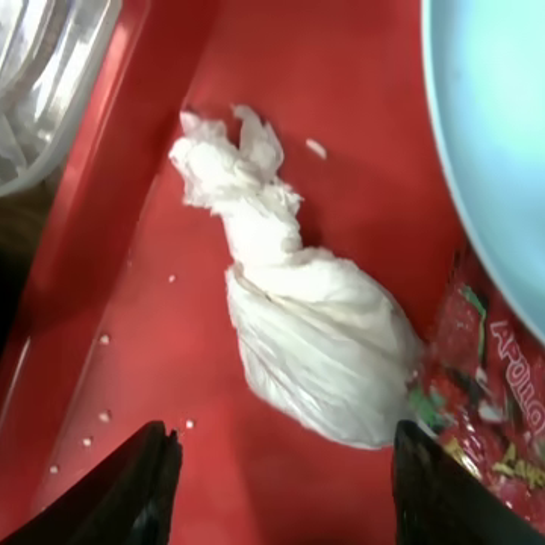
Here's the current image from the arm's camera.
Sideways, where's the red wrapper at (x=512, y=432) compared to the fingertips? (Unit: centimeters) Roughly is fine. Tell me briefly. Estimate: 5 centimetres right.
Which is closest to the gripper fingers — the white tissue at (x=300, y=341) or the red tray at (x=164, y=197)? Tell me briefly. That would be the white tissue.
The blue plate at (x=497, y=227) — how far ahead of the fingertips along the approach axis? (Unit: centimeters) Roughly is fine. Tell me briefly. That'd be 3 centimetres.
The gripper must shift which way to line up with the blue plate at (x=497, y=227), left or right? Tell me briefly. Should be right.
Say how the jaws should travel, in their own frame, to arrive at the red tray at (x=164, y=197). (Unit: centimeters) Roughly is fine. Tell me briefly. You'd move 3 centimetres left, 4 centimetres up and 4 centimetres forward.
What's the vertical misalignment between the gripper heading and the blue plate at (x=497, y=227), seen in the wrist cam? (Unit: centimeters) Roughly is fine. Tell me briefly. Approximately 3 centimetres up.
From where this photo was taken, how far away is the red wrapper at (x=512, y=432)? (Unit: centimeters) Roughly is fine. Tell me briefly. Depth: 11 centimetres.
